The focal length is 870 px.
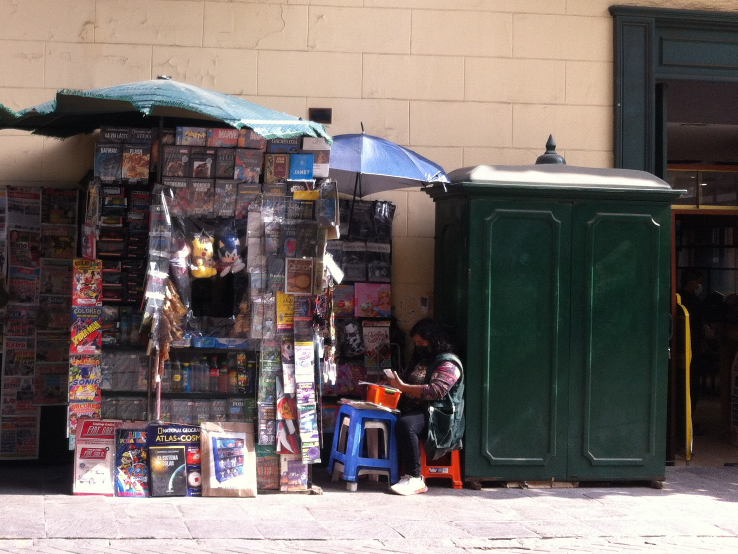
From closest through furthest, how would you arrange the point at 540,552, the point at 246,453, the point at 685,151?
the point at 540,552, the point at 246,453, the point at 685,151

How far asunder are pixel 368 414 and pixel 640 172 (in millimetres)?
2718

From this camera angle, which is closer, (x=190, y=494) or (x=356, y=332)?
(x=190, y=494)

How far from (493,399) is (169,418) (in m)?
2.28

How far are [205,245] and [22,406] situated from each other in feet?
7.05

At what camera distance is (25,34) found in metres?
6.90

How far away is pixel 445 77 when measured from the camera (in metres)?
7.29

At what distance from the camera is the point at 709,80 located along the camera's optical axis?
765 cm

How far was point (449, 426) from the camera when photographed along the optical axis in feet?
20.0

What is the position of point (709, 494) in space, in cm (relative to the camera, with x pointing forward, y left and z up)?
(645, -251, -160)

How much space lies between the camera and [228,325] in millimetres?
6121

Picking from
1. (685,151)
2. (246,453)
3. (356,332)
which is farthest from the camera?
(685,151)

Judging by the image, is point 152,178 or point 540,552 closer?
point 540,552

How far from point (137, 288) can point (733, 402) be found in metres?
5.79

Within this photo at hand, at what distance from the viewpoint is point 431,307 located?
728 cm

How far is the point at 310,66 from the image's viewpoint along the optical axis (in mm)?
7148

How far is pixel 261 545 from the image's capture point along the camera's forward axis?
491cm

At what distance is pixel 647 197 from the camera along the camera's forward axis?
21.1ft

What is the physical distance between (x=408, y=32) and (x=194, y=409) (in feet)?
11.6

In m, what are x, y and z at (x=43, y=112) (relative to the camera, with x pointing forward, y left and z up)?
(5.52, 2.05, 1.04)

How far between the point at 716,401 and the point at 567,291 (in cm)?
609

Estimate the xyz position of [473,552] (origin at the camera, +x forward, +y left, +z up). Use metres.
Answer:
(4.95, -0.59, -1.56)

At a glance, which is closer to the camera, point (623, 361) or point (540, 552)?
point (540, 552)
